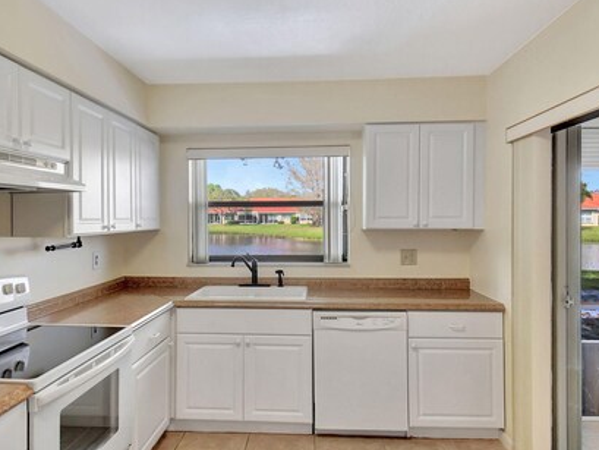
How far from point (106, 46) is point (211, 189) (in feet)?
4.34

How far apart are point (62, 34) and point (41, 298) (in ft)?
4.54

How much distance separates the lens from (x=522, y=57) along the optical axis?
2414 mm

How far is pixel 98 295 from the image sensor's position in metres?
2.88

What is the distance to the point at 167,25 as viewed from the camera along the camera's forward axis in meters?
2.14

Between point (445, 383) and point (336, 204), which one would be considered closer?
point (445, 383)

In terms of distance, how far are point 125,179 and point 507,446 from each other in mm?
2874

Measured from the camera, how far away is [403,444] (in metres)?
2.59

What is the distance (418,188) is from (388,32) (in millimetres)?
1083

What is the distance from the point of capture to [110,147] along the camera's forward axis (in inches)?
99.4

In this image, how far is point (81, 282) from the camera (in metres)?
2.70

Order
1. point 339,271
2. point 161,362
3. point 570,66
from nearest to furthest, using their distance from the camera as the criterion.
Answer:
point 570,66
point 161,362
point 339,271

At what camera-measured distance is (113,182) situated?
99.6 inches

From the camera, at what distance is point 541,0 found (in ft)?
6.35

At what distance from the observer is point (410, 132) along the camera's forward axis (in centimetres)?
295

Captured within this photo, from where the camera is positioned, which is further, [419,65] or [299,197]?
[299,197]

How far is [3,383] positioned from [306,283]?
2.15 m

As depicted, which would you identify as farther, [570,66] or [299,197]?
[299,197]

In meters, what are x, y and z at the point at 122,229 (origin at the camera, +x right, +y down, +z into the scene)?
(-1.11, 0.03, 2.61)

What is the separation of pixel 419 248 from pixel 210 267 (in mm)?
1623

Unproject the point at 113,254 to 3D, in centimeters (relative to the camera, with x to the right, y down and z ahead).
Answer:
(-140, 22, 313)

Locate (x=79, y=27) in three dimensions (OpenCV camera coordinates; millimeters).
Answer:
(-1124, -1007, 2154)

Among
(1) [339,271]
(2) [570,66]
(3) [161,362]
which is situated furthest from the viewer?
(1) [339,271]
